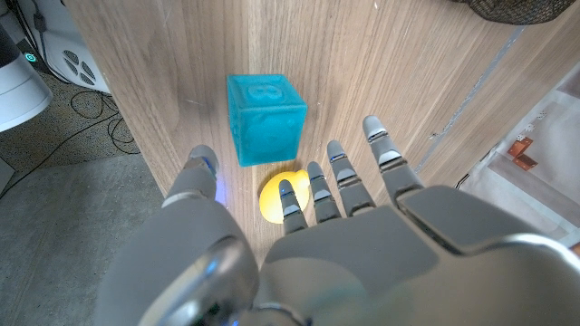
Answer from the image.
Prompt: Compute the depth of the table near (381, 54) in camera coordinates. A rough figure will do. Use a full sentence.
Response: The scene depth at the table near (381, 54) is 0.22 meters.

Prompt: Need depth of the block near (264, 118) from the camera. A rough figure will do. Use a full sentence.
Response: The scene depth at the block near (264, 118) is 0.16 meters.

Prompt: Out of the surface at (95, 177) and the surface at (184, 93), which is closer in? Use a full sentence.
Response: The surface at (95, 177) and the surface at (184, 93) differ in depth, and the closer of them is the surface at (184, 93).

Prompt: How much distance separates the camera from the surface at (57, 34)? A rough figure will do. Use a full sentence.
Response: Looking through the camera, the surface at (57, 34) is about 0.59 meters away.

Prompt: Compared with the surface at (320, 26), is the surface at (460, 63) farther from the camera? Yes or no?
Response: Yes.

